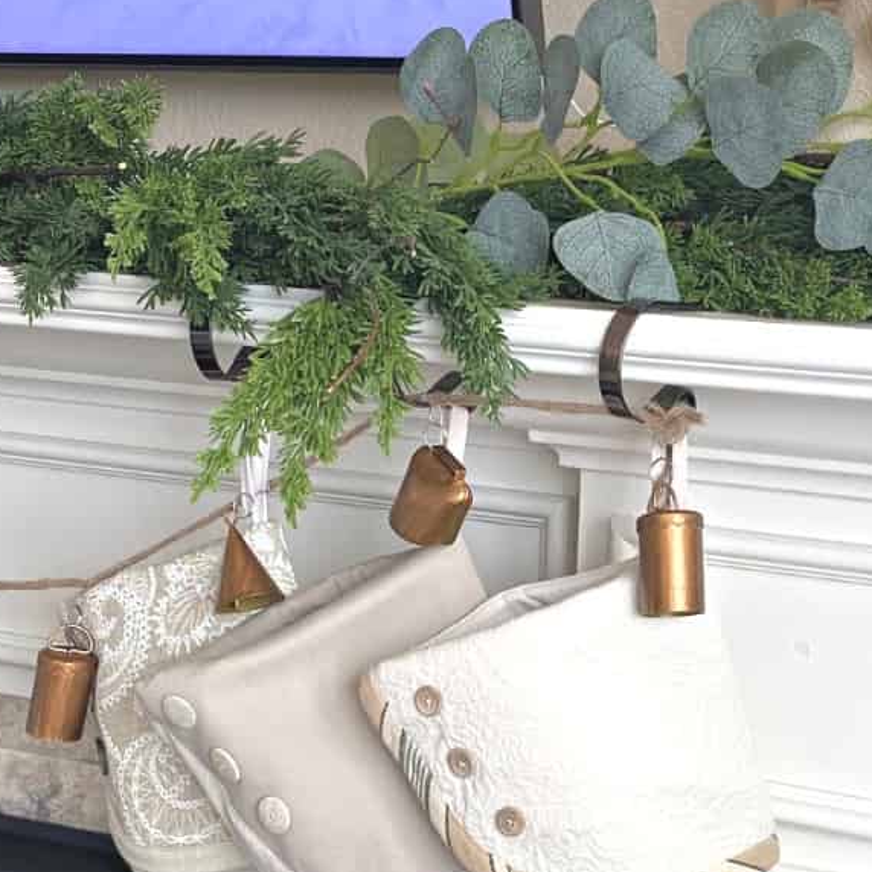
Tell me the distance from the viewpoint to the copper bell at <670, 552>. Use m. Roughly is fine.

around 1.31 m

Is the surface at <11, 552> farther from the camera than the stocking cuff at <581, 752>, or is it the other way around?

the surface at <11, 552>

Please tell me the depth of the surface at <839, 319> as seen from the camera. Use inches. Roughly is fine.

around 52 in

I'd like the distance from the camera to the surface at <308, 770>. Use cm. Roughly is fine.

around 139 cm

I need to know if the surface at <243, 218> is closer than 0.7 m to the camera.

no

